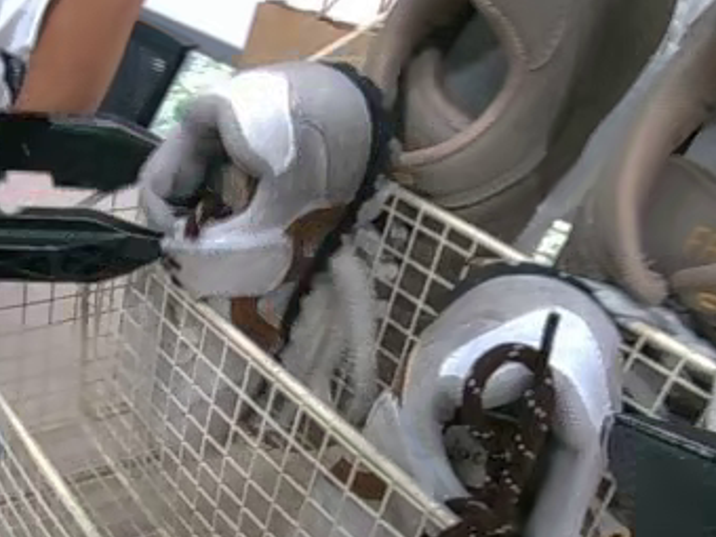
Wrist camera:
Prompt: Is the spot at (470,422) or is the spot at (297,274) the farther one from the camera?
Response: spot at (297,274)

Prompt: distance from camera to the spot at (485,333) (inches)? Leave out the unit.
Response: 8.2

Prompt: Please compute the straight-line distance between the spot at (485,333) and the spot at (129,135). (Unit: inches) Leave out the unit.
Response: 6.7

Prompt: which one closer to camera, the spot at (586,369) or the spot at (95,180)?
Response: spot at (586,369)

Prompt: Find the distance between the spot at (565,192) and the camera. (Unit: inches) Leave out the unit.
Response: 11.7

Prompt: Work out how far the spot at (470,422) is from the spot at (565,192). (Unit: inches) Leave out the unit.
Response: 4.8

